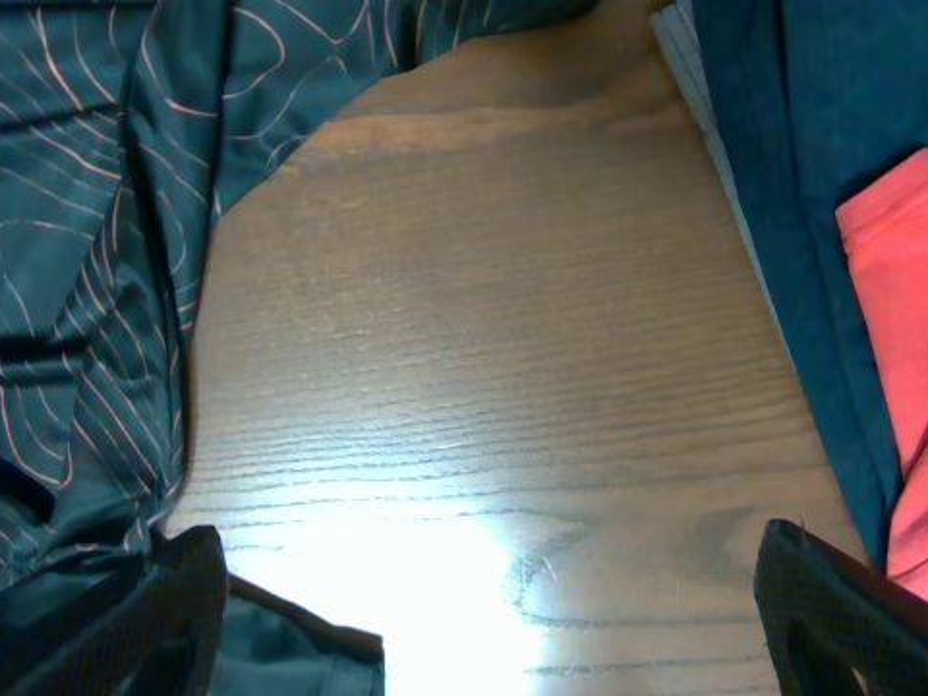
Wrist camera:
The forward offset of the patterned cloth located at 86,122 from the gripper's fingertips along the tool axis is 22.0 centimeters.
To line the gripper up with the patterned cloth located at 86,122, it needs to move 17.9 centimeters left.
